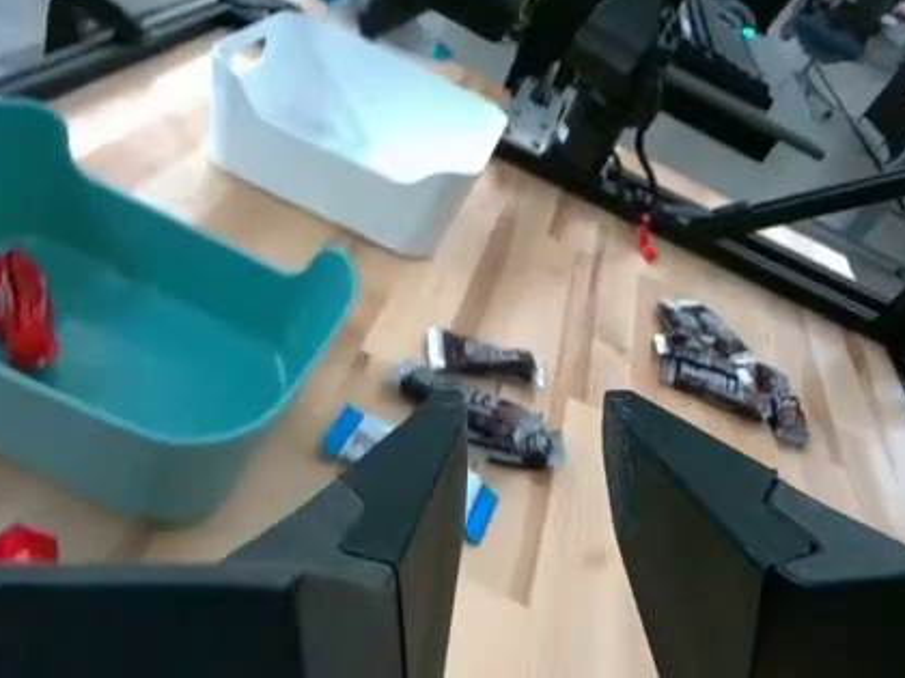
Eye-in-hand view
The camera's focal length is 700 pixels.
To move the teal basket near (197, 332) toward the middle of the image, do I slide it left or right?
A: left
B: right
B

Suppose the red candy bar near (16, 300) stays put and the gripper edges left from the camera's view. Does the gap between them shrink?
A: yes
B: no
A

